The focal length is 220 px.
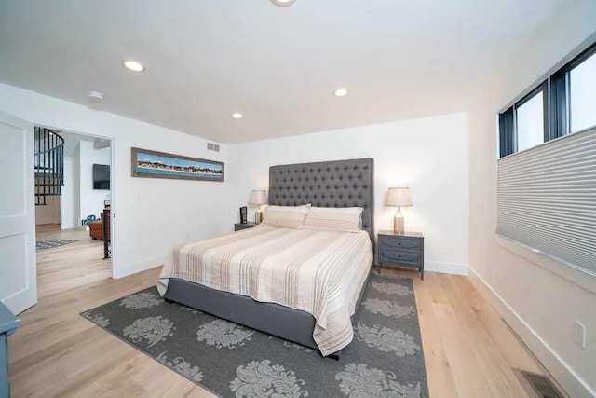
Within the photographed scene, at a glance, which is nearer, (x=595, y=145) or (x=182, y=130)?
(x=595, y=145)

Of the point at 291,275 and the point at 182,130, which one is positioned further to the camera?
the point at 182,130

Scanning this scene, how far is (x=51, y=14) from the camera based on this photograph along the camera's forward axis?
1362mm

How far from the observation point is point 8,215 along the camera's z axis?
214cm

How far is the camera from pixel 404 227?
11.0 feet

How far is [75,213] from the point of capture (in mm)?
7094

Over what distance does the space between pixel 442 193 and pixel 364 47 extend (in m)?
2.39

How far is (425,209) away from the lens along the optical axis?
324 cm

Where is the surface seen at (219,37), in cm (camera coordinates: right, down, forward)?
(-56, -115, 158)

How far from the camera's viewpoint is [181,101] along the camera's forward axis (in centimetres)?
263

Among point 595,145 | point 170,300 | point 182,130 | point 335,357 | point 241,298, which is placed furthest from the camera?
point 182,130

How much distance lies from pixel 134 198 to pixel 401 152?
408 cm

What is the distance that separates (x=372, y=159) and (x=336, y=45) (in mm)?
2068

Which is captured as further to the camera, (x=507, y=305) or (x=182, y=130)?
(x=182, y=130)

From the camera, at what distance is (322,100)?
102 inches

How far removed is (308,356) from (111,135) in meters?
3.63

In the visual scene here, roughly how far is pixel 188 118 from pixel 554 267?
405 cm

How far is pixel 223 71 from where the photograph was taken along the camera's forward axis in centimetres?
200

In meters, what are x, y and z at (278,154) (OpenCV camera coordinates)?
(-0.37, -0.87, 4.29)

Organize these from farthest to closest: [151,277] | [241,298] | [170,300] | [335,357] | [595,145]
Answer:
[151,277]
[170,300]
[241,298]
[335,357]
[595,145]

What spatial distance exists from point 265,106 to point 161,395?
9.16ft

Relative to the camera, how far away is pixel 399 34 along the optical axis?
155cm

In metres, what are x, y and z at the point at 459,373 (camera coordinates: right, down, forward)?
(1.03, 1.11, 1.41)
